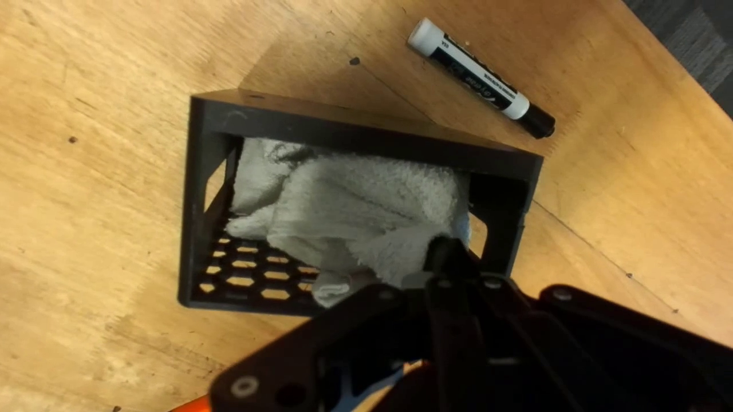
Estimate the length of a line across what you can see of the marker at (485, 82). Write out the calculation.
True size ≈ 11.9 cm
Opposite edges: (414, 29), (552, 133)
Apparent size = √((552 − 414)² + (133 − 29)²) = 173 px
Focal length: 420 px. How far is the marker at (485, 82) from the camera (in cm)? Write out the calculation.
Distance = focal length × true size ÷ apparent size = 420 × 11.9 ÷ 173 = 28.9 cm
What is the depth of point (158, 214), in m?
0.277
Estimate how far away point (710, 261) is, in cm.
37.1
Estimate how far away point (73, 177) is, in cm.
26.2
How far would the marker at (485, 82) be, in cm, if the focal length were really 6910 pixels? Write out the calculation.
Distance = focal length × true size ÷ apparent size = 6910 × 11.9 ÷ 173 = 475.3 cm
